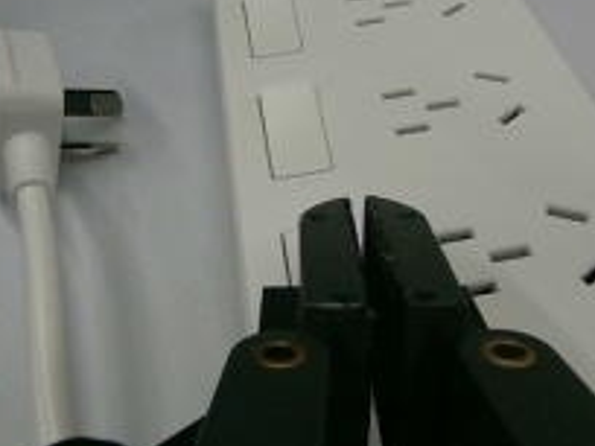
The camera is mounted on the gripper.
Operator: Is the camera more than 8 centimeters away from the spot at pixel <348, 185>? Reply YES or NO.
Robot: YES
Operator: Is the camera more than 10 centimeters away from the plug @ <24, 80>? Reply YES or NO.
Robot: YES
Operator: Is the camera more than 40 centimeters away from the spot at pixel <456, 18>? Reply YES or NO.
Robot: NO
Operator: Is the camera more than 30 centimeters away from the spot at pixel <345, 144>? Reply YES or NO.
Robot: NO
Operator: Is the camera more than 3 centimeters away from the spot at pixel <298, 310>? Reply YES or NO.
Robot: YES
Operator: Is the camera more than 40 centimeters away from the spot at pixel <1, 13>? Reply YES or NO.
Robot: NO
